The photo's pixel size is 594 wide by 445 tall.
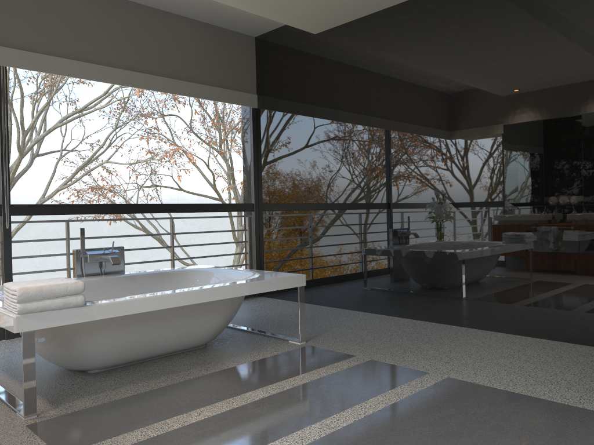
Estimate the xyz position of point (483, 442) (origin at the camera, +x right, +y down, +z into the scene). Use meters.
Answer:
(0.76, 0.92, 2.10)

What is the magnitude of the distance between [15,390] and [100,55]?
3.01 meters

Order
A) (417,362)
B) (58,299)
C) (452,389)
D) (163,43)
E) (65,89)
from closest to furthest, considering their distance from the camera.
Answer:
(58,299)
(452,389)
(417,362)
(163,43)
(65,89)

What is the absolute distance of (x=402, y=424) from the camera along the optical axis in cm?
229

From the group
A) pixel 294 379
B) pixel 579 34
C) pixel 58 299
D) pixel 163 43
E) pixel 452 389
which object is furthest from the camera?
pixel 163 43

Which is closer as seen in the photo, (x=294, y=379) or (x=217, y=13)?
(x=294, y=379)

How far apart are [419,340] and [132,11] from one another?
3.92 m

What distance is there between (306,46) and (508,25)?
2.13 m

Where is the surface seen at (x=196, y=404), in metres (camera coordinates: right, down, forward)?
(-0.51, 0.95, 2.59)

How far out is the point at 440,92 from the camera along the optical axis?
4.26 m

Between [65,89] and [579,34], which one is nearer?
[579,34]

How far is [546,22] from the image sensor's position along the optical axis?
12.0 ft

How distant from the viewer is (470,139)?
13.4ft

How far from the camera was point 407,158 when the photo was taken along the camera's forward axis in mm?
4505

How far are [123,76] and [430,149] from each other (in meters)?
2.87

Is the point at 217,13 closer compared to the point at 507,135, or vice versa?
the point at 507,135

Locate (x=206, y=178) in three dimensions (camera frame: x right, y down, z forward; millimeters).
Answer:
(-3273, -1402, 18663)

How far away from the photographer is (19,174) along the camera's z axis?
16.3 m

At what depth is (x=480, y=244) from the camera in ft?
13.3

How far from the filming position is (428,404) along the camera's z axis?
2.53m

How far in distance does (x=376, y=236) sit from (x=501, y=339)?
145cm

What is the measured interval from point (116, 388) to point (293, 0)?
11.0 feet

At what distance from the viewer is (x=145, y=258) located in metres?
6.41
